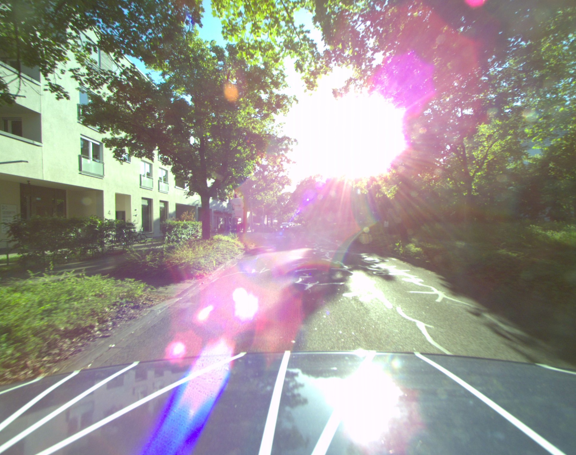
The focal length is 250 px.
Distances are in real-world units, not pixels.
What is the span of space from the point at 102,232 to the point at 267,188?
1487 centimetres

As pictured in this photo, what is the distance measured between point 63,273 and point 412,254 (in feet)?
40.0

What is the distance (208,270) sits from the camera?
7854 mm

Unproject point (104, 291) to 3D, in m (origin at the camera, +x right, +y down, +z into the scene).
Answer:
(-3.54, 1.23, 4.87)

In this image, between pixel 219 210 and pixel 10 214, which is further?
pixel 219 210

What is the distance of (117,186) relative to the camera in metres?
17.5

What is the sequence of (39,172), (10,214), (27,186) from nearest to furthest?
(39,172)
(10,214)
(27,186)

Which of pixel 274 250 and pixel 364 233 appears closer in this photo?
pixel 274 250

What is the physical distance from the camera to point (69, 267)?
8860 mm

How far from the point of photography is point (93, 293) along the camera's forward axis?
14.8 ft

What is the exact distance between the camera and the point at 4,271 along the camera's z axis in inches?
307

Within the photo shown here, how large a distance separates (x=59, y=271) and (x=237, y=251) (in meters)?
6.26

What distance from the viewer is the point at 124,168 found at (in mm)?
18190

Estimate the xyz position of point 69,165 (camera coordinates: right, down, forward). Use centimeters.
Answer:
(-1193, -337, 1372)

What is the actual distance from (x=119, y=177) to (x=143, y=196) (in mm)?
2976

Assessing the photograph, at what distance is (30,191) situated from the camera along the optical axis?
1400cm

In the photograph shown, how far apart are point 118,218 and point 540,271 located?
25227 millimetres

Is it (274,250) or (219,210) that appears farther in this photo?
(219,210)

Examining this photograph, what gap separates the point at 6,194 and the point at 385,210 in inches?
1073

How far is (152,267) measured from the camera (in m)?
7.49

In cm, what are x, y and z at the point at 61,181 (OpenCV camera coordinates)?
(-1193, -240, 1322)

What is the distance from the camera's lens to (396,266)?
31.6 feet

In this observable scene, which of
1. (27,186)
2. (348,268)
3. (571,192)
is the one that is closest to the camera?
(348,268)
